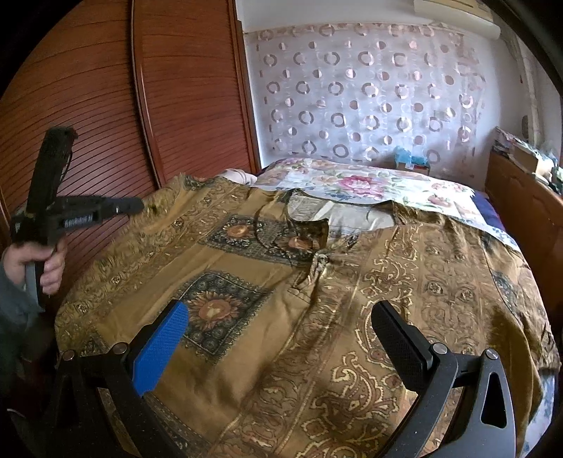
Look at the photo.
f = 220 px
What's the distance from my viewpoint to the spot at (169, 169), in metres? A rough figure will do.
0.81 metres

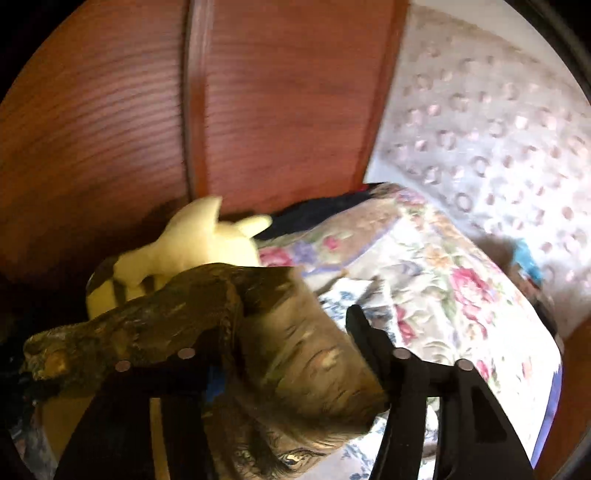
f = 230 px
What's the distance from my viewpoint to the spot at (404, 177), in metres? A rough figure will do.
1.58 metres

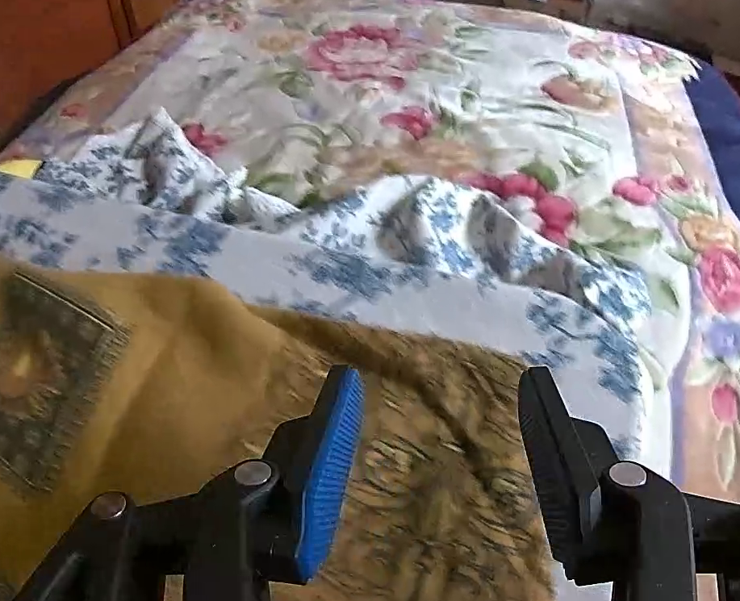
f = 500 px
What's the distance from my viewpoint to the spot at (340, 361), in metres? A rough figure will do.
0.21 metres

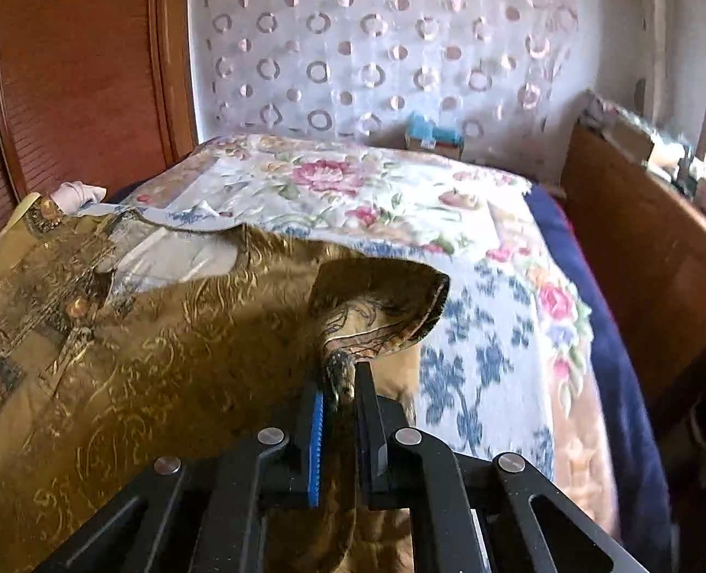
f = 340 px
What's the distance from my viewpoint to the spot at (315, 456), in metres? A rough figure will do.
0.07 metres

